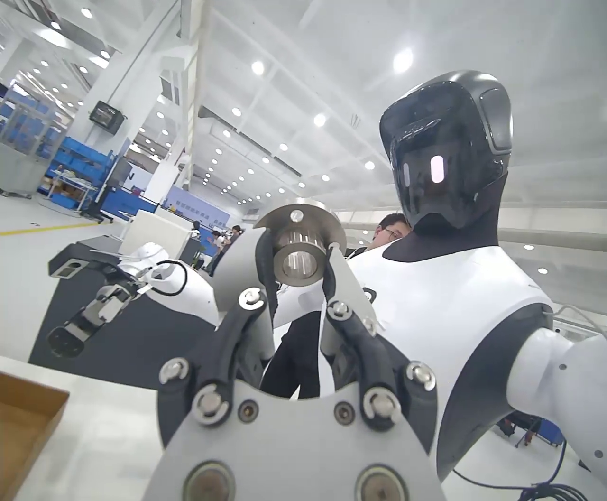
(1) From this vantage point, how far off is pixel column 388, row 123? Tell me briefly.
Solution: That's 354 mm.
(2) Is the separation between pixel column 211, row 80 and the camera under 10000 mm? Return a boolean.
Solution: true
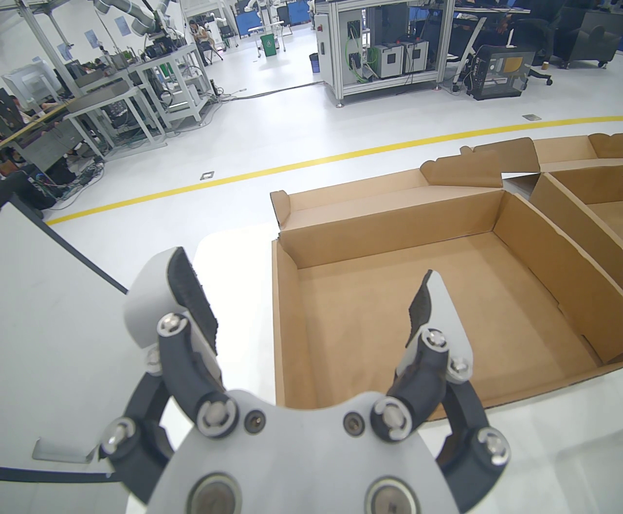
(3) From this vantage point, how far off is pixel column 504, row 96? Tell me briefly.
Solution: That's 2214 mm.
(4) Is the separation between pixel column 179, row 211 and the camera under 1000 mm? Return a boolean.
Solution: false
